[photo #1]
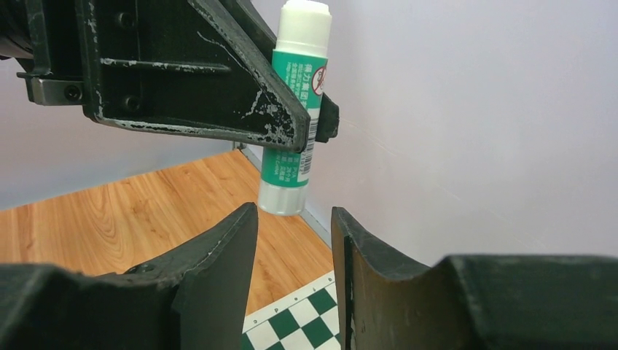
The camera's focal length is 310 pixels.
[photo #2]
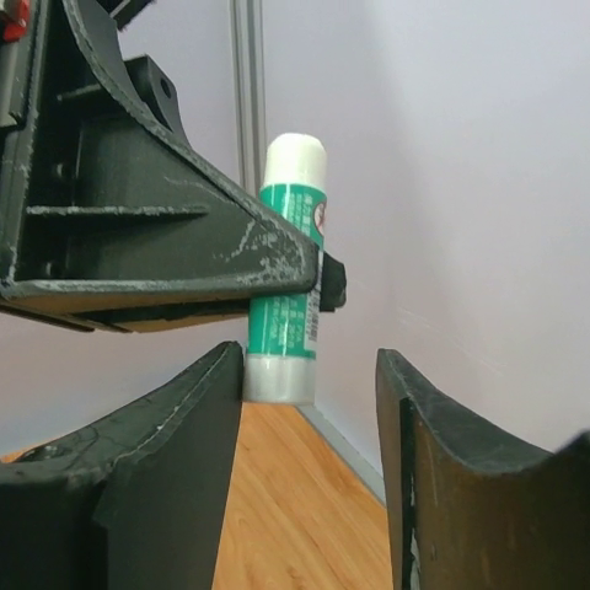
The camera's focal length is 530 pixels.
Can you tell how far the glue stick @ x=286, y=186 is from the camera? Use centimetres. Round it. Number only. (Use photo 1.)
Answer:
12
